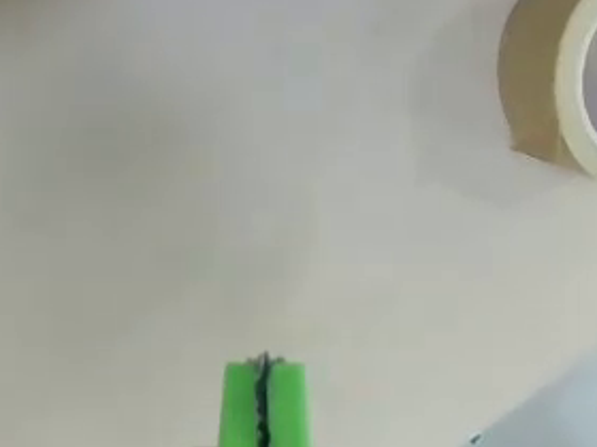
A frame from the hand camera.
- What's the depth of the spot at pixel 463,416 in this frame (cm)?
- around 43.6 cm
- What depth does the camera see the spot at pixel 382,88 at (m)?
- around 0.364 m
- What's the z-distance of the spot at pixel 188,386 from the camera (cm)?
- around 37.7 cm
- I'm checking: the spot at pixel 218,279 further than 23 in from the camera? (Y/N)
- N
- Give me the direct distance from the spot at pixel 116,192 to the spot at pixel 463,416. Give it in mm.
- around 243 mm
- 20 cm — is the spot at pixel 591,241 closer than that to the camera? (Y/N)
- N
